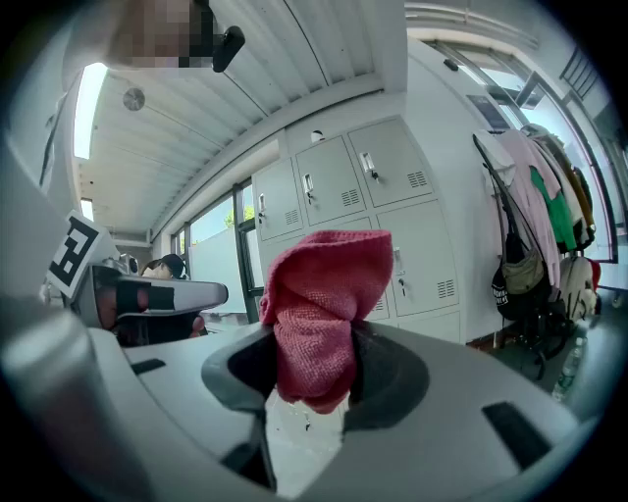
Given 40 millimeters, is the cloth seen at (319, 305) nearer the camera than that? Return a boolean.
False
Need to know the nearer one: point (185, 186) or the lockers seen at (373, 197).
The lockers seen at (373, 197)
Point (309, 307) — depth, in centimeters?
7.2 centimeters
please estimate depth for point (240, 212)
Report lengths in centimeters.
207.2 centimeters
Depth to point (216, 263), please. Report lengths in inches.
88.8 inches
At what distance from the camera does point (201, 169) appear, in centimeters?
191.2 centimeters
